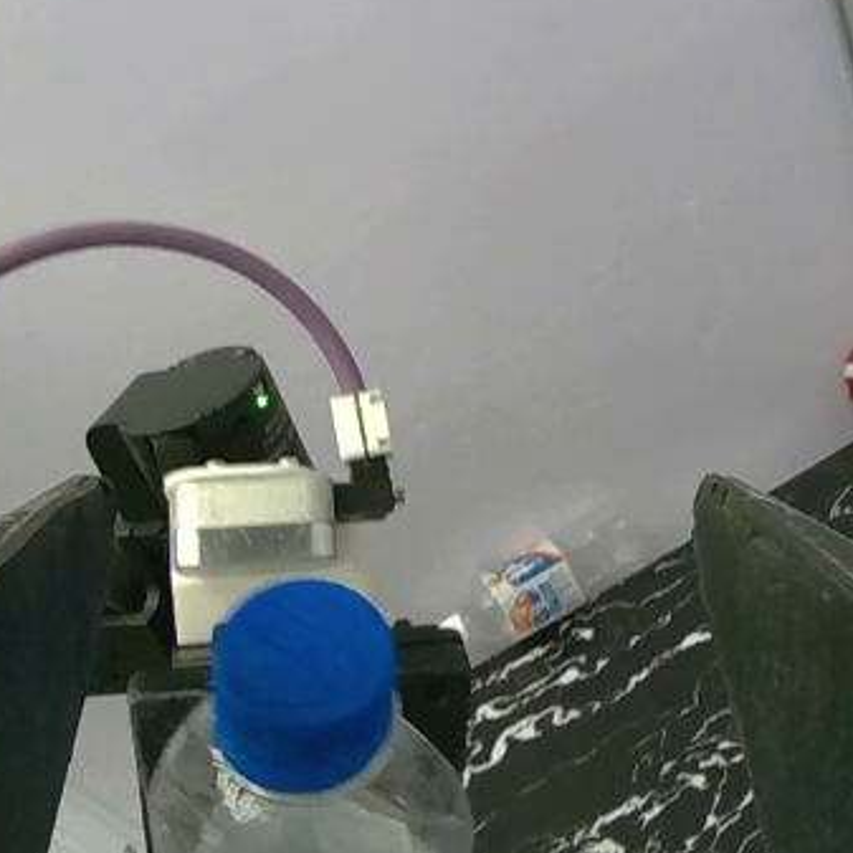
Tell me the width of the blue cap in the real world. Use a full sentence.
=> The estimated width of the blue cap is 1.1 in.
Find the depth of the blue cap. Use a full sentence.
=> The z-distance from the camera to the blue cap is 6.2 in.
